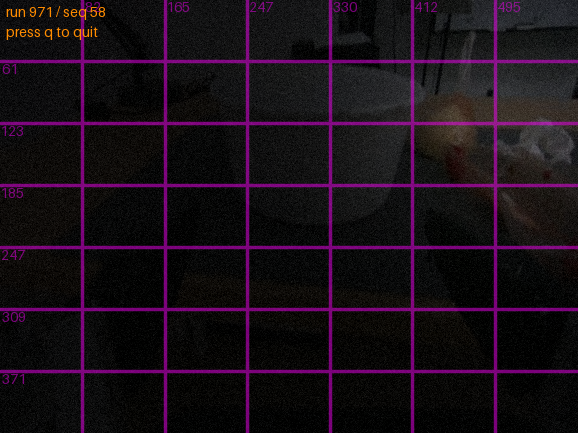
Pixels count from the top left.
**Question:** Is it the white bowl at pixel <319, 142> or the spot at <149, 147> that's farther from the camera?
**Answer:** For the white bowl at pixel <319, 142> versus the spot at <149, 147>, the deeper object is the spot at <149, 147>.

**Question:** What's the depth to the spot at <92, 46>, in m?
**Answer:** From the viewpoint of this photo, the spot at <92, 46> is 0.868m away.

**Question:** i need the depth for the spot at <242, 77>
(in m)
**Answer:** The spot at <242, 77> has a depth from the camera of 0.397m.

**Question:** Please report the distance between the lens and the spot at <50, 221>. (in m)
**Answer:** As far as I can tell, the spot at <50, 221> is 0.317m from the camera.

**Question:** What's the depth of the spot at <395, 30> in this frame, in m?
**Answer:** The camera is separated from the spot at <395, 30> by 2.573m.

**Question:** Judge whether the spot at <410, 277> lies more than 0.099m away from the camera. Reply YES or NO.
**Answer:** YES.

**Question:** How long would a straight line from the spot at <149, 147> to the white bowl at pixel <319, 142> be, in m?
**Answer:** The distance separating the spot at <149, 147> and the white bowl at pixel <319, 142> is roughly 0.338m.

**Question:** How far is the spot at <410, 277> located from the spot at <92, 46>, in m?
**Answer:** The straight-line distance between the spot at <410, 277> and the spot at <92, 46> is 1.021m.

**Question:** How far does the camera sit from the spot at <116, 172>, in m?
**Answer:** As far as I can tell, the spot at <116, 172> is 0.404m from the camera.

